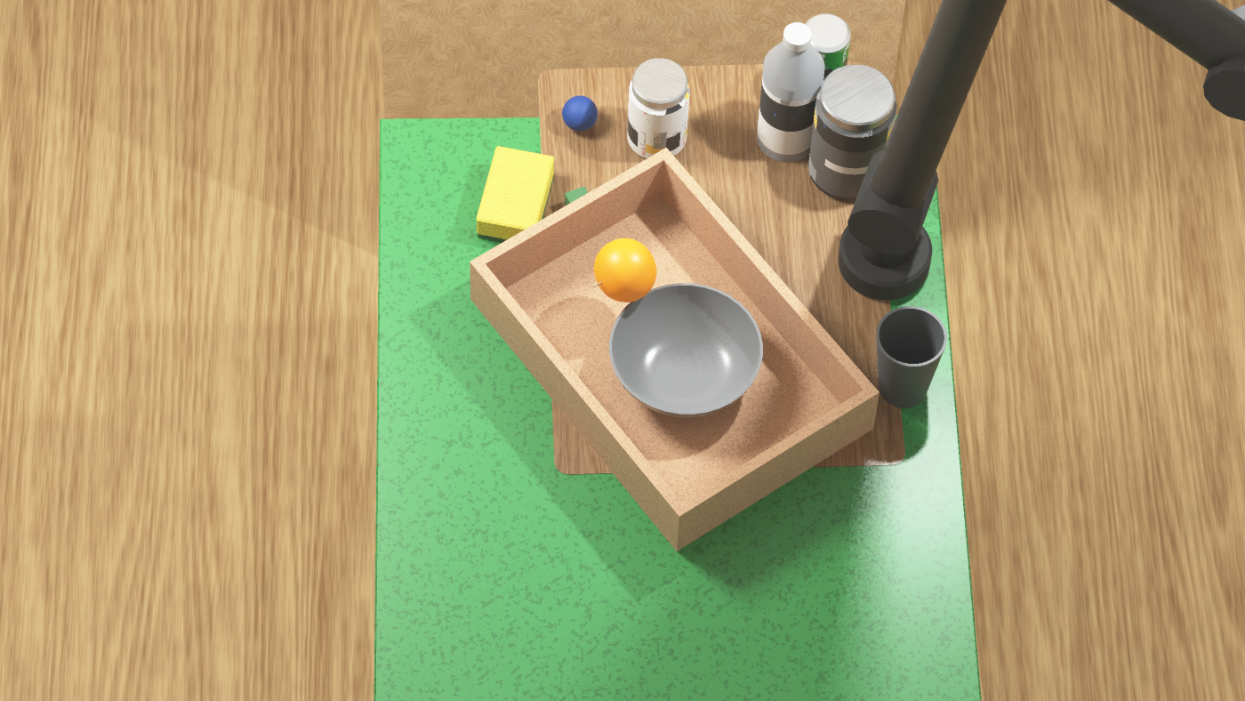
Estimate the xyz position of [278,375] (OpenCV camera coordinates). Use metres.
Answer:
(-0.453, 0.033, 4.883)

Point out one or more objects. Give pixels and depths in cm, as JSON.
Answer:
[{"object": "jar", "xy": [658, 108], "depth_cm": 403.6}, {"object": "cup", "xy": [908, 354], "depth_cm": 396.6}]

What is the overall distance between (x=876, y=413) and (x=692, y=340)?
0.214 metres

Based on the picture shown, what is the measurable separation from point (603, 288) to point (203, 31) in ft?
4.627

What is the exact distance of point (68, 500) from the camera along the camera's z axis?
4777 millimetres

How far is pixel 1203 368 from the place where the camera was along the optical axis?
4.922m

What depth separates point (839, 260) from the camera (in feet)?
13.271

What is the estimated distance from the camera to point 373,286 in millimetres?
4960

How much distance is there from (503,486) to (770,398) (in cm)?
30.4

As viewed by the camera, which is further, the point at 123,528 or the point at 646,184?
the point at 123,528

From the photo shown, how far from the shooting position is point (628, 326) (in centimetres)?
396.6

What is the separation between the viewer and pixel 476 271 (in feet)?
12.980

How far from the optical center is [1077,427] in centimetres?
486.9

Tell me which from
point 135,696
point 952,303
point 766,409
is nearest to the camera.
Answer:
point 766,409

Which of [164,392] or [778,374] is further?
[164,392]

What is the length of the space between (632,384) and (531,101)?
2.674 ft

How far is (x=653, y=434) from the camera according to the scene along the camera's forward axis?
3933 mm

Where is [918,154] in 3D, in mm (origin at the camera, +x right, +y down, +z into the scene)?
(305, -202, 3819)
